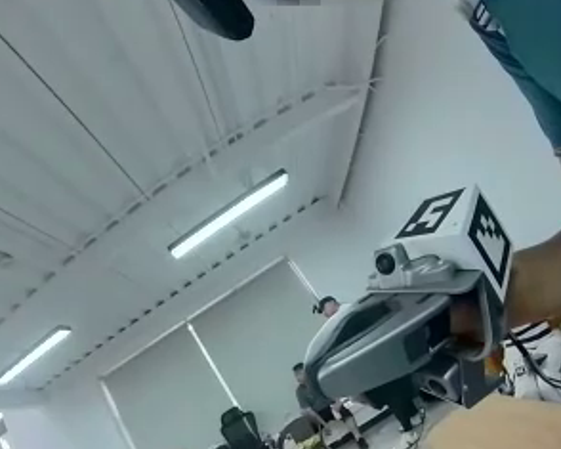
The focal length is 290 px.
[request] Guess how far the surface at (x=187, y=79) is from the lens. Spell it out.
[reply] one hundred seventy centimetres
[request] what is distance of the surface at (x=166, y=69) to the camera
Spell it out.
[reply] one hundred fifty-six centimetres
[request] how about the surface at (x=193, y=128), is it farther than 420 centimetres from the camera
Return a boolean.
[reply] false
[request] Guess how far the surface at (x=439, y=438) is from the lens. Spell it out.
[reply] one hundred twenty-one centimetres
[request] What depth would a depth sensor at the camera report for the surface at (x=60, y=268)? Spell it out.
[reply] one hundred ninety-three centimetres
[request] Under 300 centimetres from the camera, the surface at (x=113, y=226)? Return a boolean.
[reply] true
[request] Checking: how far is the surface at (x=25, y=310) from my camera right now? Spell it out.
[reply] one hundred eighty-three centimetres
